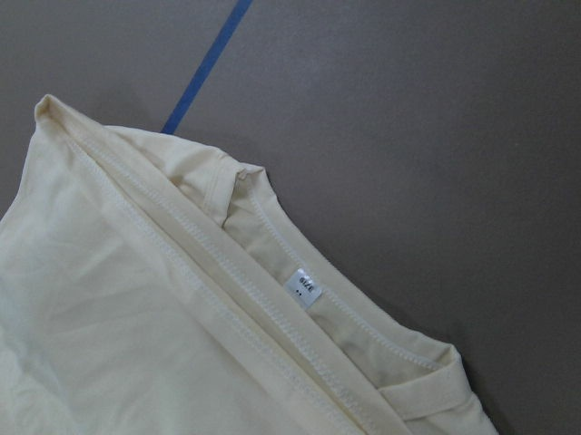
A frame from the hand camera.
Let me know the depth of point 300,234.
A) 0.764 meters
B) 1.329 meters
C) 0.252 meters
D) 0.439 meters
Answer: C
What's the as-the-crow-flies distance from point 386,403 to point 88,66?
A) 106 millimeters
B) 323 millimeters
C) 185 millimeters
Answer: B
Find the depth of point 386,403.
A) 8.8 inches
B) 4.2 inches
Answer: A
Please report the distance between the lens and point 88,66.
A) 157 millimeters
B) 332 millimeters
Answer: B
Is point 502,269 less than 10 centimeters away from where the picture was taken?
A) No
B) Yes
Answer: A
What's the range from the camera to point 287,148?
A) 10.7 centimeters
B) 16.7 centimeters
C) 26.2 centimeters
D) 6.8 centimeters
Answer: C
